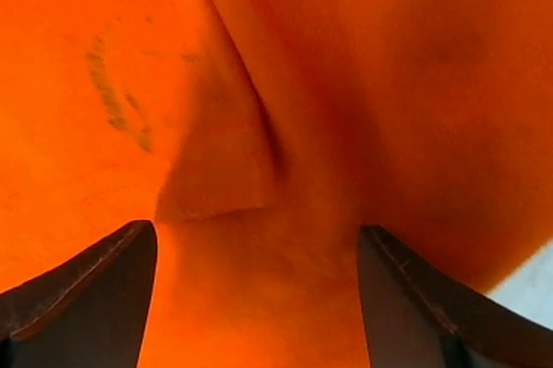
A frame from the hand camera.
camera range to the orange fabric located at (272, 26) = 0.131 m.
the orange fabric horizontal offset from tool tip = Right: 0.004 m.
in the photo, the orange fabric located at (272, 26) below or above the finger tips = Above.
